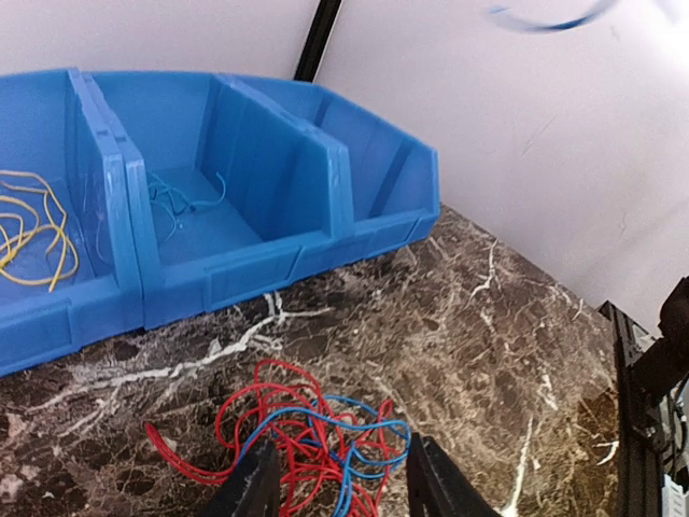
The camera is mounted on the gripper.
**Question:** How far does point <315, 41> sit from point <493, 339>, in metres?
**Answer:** ~0.639 m

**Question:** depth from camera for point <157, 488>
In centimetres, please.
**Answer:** ~14.6 cm

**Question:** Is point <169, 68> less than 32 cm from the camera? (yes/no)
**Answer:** no

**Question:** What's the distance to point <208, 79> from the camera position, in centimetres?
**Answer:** ~34.0 cm

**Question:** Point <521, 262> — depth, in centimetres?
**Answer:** ~50.4 cm

